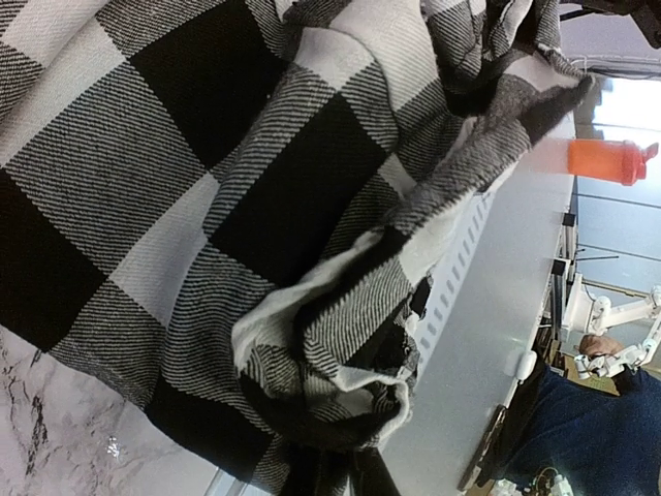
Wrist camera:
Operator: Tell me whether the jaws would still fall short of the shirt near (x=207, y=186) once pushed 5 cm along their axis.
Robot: No
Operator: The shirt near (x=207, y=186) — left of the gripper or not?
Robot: Yes
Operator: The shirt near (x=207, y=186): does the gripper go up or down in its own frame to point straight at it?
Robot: Up
